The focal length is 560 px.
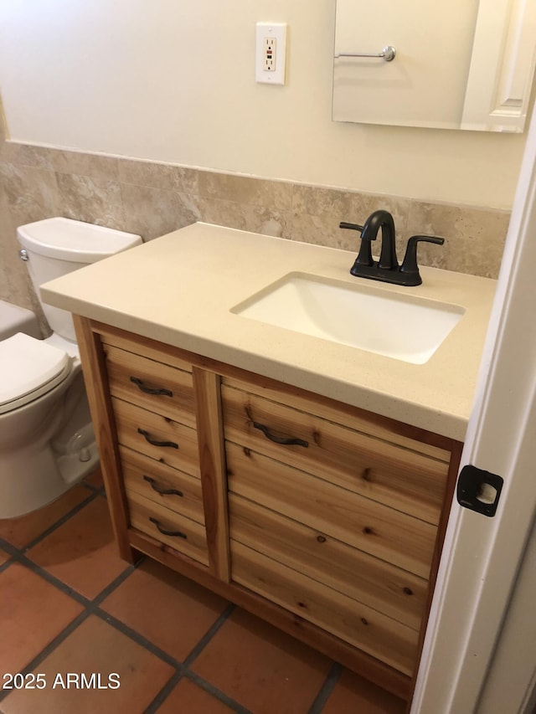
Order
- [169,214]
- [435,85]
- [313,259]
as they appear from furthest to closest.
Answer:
[169,214] > [313,259] > [435,85]

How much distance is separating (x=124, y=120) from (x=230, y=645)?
1.48 m

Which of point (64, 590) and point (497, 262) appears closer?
point (497, 262)

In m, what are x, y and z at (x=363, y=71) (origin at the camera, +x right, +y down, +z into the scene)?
(0.21, -0.62, 1.22)

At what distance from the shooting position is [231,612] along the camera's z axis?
4.97ft

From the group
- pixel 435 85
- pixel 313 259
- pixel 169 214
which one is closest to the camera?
pixel 435 85

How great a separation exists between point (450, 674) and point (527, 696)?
94 millimetres

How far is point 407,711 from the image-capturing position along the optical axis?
120 cm

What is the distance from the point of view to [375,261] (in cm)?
131

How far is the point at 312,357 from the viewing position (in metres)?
0.96

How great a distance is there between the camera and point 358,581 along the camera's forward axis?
3.71 ft

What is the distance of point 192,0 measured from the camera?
1.38 m

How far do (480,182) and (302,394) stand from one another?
2.06 feet

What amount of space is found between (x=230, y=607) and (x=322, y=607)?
1.29ft

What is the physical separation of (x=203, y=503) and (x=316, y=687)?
0.52 metres

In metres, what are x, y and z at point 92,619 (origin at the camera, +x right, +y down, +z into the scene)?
(-0.46, 0.70, 1.49)

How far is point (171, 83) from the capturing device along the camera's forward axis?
1509 millimetres

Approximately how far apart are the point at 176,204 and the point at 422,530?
3.73 ft

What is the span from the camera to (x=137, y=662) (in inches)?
54.6

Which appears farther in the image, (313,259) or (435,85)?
(313,259)

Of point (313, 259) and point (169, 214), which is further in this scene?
point (169, 214)

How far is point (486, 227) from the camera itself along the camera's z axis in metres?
1.23

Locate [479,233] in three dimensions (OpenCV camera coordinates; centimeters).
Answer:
(47, -27, 124)
